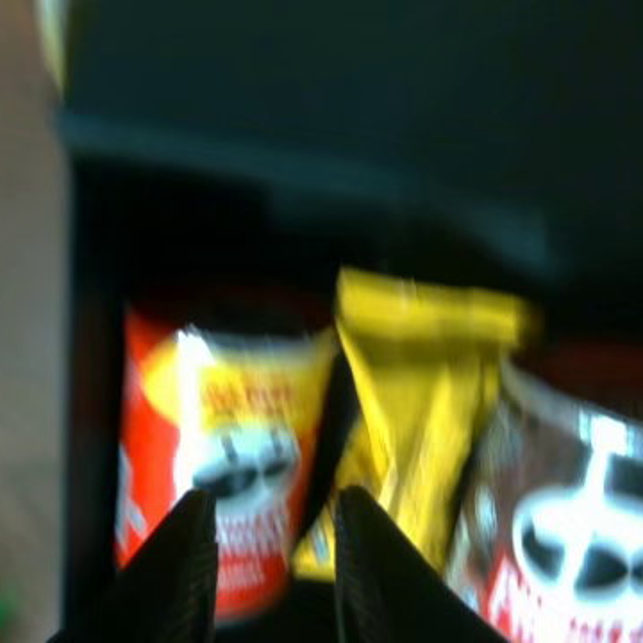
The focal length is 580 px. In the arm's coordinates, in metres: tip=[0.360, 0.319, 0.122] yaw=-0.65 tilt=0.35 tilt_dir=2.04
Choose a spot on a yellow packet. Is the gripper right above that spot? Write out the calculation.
Yellow packet: at (429, 336)
Where the gripper would land: (363, 355)
Gap right in the image ≈ 0.018 m
Gap up in the image ≈ 0.004 m
Image right, in the arm's axes = (cos(yaw), sin(yaw)) = (cos(-0.65), sin(-0.65)) = (0.796, -0.605)
Image up, in the arm's axes = (-sin(yaw), cos(yaw)) = (0.605, 0.796)
Move = gap right · image right + gap up · image up = 0.018 · (0.796, -0.605) + 0.004 · (0.605, 0.796) = (0.017, -0.008) m
New position = tip + move = (0.360, 0.319) + (0.017, -0.008) = (0.377, 0.311) m
Length of the move = √(0.017² + (-0.008)²) = 0.019 m
Lined up (within 0.02 m)? 0.019 < 0.02, so yes
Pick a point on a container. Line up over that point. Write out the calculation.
Container: at (633, 456)
Where the gripper would land: (363, 355)
Gap right in the image ≈ 0.069 m
Gap up in the image ≈ -0.009 m
Image right, in the arm's axes = (cos(yaw), sin(yaw)) = (cos(-0.65), sin(-0.65)) = (0.796, -0.605)
Image up, in the arm's axes = (-sin(yaw), cos(yaw)) = (0.605, 0.796)
Move = gap right · image right + gap up · image up = 0.069 · (0.796, -0.605) + (-0.009) · (0.605, 0.796) = (0.049, -0.049) m
New position = tip + move = (0.360, 0.319) + (0.049, -0.049) = (0.409, 0.270) m
Length of the move = √(0.049² + (-0.049)²) = 0.069 m
Lined up already (within 0.02 m)? 0.069 ≥ 0.02, so no
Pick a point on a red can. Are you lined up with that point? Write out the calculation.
Red can: at (231, 349)
Where the gripper would land: (363, 355)
Gap right in the image ≈ -0.034 m
Gap up in the image ≈ 0.005 m
Image right, in the arm's axes = (cos(yaw), sin(yaw)) = (cos(-0.65), sin(-0.65)) = (0.796, -0.605)
Image up, in the arm's axes = (-sin(yaw), cos(yaw)) = (0.605, 0.796)
Move = gap right · image right + gap up · image up = -0.034 · (0.796, -0.605) + 0.005 · (0.605, 0.796) = (-0.024, 0.025) m
New position = tip + move = (0.360, 0.319) + (-0.024, 0.025) = (0.336, 0.344) m
Length of the move = √((-0.024)² + 0.025²) = 0.035 m
Lined up (within 0.02 m)? 0.035 ≥ 0.02, so no
